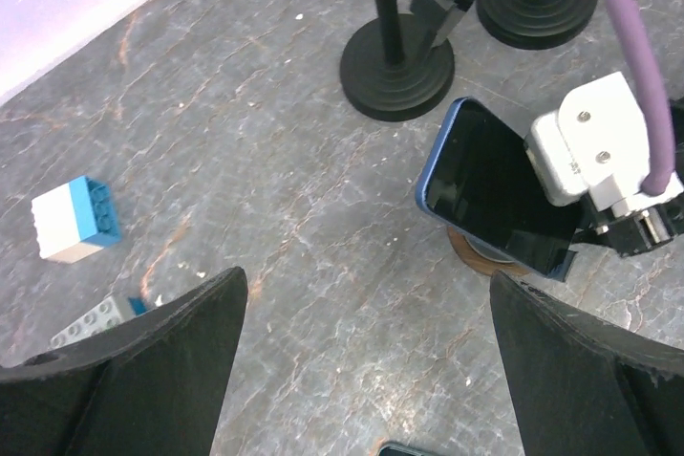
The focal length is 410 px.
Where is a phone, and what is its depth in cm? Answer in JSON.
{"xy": [480, 188], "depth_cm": 23.4}
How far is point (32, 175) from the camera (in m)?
0.443
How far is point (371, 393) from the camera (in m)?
0.340
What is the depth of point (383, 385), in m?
0.340
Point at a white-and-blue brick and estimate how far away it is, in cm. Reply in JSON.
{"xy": [74, 212], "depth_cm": 38.7}
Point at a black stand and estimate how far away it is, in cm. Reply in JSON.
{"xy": [397, 71], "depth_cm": 38.7}
